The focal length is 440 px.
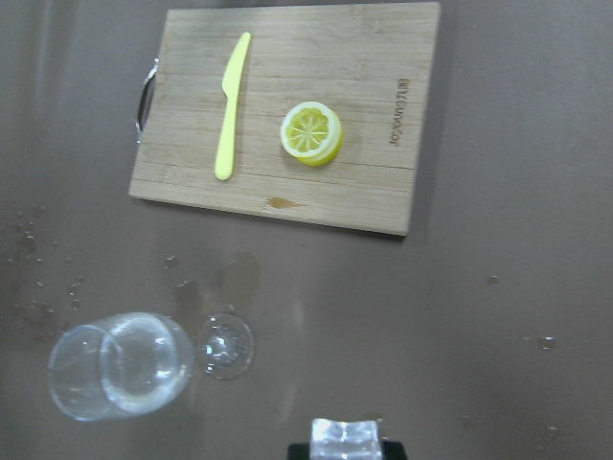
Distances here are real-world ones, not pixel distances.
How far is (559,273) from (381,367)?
0.593 feet

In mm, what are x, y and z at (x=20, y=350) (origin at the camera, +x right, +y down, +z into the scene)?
(-368, 156, 565)

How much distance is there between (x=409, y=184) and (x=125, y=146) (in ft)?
1.188

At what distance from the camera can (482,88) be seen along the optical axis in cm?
43.5

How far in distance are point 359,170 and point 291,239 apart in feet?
0.336

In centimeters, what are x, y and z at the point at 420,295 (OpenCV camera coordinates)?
(10.7, 6.4, 42.3)

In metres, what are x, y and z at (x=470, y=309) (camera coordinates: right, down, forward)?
(0.150, 0.074, 0.407)

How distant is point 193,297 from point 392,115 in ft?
0.955

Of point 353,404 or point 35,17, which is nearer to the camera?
point 353,404

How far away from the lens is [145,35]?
1.910 ft

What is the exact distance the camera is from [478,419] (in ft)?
1.283

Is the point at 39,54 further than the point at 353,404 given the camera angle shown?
Yes

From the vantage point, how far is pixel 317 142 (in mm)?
441

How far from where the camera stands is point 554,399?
375mm

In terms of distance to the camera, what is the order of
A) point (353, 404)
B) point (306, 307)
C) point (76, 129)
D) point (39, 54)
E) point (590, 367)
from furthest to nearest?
1. point (39, 54)
2. point (76, 129)
3. point (306, 307)
4. point (353, 404)
5. point (590, 367)

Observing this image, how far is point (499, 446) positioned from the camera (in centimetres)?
38.3

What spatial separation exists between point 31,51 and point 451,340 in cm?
69.2

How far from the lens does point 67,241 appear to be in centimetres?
56.9

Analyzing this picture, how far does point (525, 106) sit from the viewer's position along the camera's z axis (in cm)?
42.0

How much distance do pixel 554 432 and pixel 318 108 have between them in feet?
1.181

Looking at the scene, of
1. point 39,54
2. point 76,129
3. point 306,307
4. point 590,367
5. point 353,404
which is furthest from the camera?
point 39,54

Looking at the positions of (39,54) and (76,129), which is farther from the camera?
(39,54)

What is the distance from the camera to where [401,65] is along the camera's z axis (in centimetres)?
44.7
